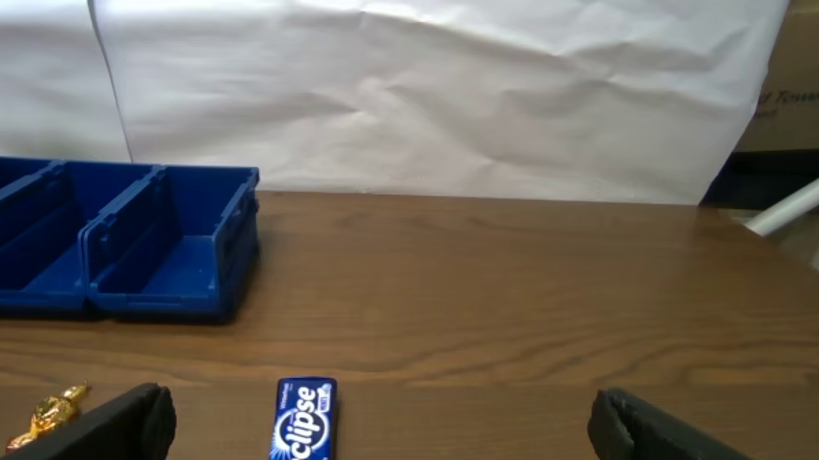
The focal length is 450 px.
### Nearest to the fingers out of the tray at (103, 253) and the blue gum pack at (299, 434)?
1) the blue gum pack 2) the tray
1

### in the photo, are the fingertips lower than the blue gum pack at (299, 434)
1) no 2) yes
1

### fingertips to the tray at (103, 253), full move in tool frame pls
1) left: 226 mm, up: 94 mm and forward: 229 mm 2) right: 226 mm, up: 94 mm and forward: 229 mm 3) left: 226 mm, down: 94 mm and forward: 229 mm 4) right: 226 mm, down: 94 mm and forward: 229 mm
3

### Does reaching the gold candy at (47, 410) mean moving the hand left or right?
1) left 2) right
1

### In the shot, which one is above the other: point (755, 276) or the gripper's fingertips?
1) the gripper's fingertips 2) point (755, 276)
2

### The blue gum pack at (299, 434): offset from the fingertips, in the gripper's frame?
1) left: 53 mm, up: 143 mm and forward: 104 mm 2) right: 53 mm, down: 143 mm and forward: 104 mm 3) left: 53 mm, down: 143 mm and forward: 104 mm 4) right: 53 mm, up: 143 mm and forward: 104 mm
3

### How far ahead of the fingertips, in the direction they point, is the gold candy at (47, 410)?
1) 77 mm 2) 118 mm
2

